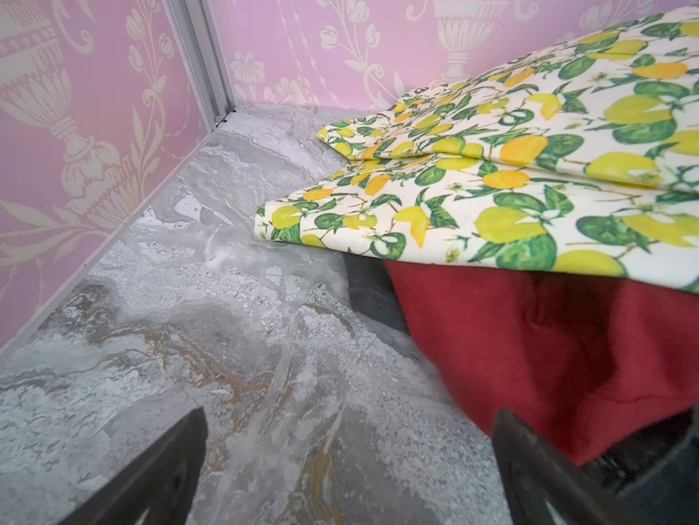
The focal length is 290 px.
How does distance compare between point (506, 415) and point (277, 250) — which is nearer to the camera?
point (506, 415)

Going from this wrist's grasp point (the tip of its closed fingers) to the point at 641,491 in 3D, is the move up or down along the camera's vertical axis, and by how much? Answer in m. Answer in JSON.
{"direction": "down", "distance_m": 0.030}

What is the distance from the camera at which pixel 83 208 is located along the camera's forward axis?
274 millimetres

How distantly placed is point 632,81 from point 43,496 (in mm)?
340

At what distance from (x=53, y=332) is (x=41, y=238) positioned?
0.373 ft

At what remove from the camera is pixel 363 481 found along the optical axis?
0.13 metres

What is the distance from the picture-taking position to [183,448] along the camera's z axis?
3.24 inches

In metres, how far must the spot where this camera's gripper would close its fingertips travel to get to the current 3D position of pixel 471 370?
0.06

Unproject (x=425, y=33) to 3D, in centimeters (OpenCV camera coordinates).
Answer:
(8.9, -24.9, 33.9)

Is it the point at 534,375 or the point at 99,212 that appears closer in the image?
the point at 534,375

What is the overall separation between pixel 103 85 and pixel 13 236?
5.89 inches

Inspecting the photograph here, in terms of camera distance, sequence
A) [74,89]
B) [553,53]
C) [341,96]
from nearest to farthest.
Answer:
[553,53] < [74,89] < [341,96]

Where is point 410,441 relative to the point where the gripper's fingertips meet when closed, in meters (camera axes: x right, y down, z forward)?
(0.030, 0.031, 0.048)

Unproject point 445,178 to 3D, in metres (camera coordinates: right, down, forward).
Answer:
(0.055, -0.045, 0.168)

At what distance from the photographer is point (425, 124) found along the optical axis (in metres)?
0.24

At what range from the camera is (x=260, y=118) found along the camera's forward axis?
0.36m

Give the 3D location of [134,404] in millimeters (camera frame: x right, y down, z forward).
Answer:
(-112, 69, 154)

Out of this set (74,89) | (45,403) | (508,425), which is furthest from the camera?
(74,89)

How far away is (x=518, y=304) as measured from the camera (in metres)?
0.13

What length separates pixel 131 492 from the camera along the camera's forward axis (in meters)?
0.06

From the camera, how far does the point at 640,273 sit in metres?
0.10

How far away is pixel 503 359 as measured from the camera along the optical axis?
12.4 centimetres

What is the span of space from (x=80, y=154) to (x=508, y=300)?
0.36 m

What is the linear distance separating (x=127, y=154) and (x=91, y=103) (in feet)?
0.17

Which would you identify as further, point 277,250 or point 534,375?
point 277,250

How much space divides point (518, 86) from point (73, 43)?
1.177 ft

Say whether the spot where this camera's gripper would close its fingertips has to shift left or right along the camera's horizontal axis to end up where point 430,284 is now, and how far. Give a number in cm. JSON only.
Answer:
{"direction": "right", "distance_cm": 3.9}
